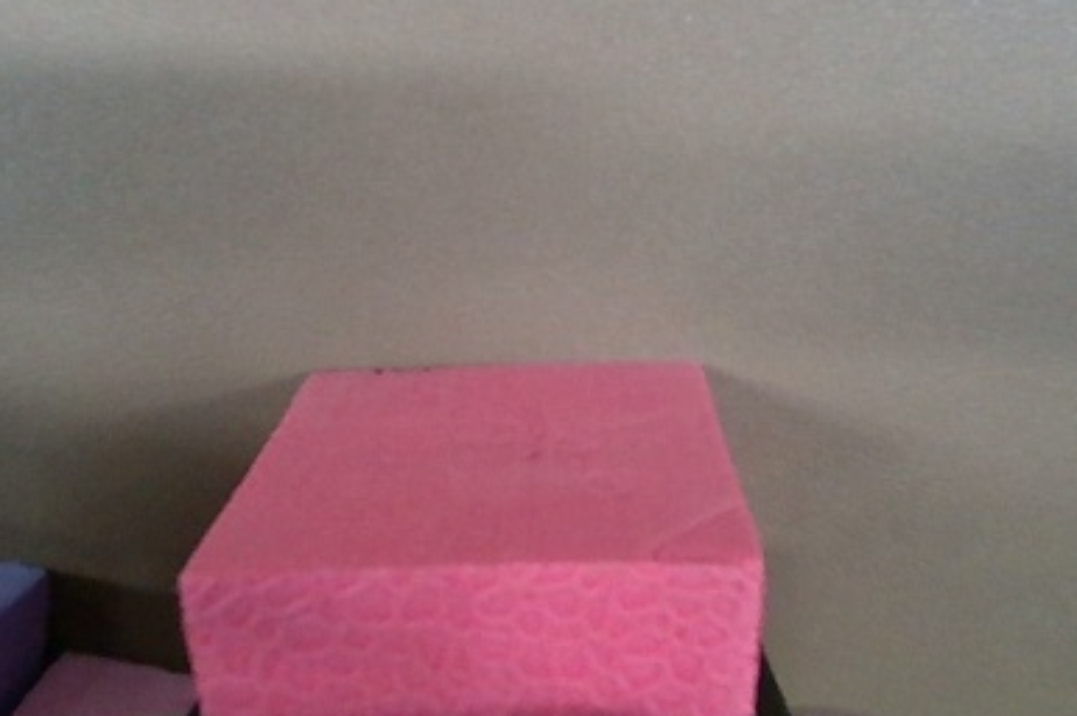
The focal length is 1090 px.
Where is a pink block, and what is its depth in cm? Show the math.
Location: (474, 594)
Opposite edges: (188, 639), (759, 639)
Span in pixels = 759 - 188 = 571 px
Actual span ≈ 5.7 cm
Distance from the camera = focal length × actual span / span in pixels = 1090 × 5.7 / 571 = 10.9 cm
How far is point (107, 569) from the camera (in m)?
0.17
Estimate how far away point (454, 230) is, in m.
0.16
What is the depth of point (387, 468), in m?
0.13
